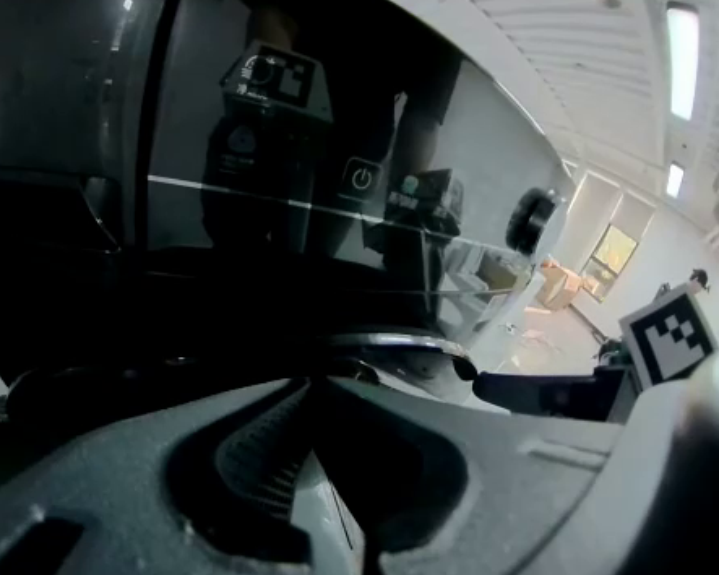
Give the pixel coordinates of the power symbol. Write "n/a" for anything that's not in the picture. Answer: [359, 177]
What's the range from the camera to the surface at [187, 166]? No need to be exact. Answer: 64 mm
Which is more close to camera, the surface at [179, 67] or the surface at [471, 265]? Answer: the surface at [179, 67]
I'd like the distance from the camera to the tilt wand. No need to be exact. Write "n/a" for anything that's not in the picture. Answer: n/a
